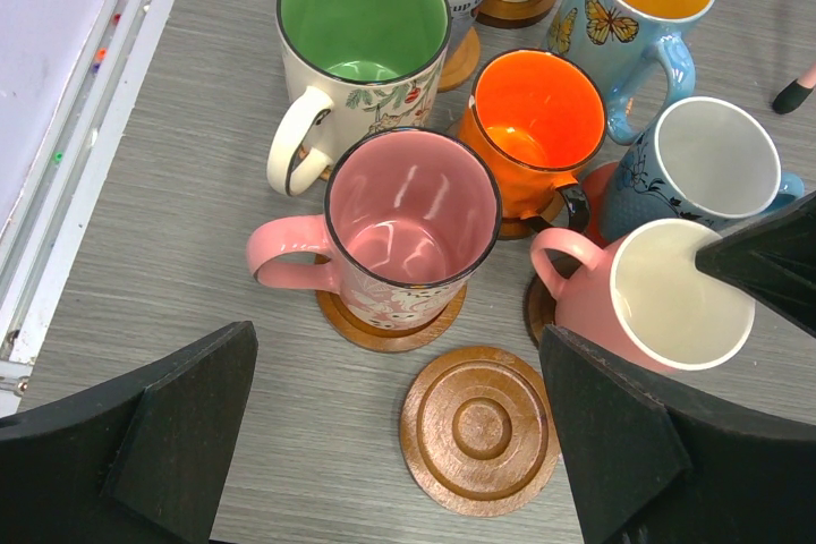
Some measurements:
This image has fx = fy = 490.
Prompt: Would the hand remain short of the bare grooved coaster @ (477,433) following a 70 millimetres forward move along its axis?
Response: nope

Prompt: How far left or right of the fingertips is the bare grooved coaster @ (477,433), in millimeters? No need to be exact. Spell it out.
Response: right by fifty-one millimetres

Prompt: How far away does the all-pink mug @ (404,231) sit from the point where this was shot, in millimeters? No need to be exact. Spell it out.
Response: three hundred forty millimetres

